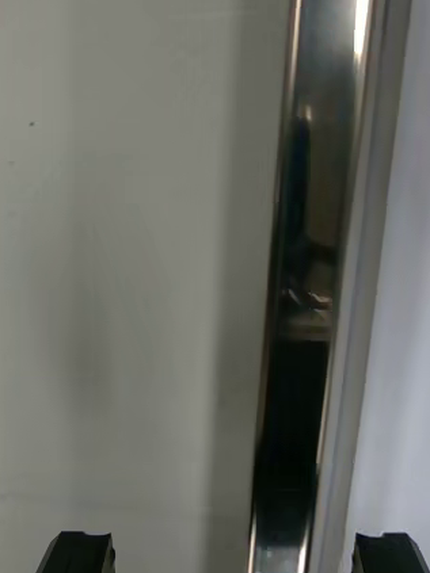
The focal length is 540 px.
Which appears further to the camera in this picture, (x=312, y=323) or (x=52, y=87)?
(x=52, y=87)

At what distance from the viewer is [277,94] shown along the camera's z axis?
0.106 m

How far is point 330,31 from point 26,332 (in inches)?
3.55

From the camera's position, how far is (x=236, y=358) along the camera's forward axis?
0.120 meters

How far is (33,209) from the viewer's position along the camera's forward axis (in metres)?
0.117

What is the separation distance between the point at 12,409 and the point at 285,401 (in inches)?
2.89

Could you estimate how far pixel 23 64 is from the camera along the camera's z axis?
0.110 meters

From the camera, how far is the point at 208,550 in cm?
13.4

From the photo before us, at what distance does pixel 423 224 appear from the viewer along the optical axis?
10.8cm

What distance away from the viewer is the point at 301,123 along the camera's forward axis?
0.078 metres

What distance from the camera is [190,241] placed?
11.5cm

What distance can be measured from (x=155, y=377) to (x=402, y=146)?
0.239 ft

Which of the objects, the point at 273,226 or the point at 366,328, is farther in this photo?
the point at 366,328

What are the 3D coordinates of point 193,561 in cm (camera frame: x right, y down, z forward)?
(-0.5, 7.0, 13.6)

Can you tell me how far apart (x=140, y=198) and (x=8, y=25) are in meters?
0.043

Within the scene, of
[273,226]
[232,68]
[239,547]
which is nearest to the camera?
[273,226]

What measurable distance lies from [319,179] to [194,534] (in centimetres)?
9.7

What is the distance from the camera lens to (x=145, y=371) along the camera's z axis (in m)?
0.124

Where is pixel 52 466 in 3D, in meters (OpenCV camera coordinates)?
(-0.040, 0.044, 0.133)

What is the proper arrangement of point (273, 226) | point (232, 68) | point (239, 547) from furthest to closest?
point (239, 547) → point (232, 68) → point (273, 226)

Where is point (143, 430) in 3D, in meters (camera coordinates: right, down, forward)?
(-0.017, 0.034, 0.127)

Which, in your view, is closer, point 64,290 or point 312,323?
point 312,323
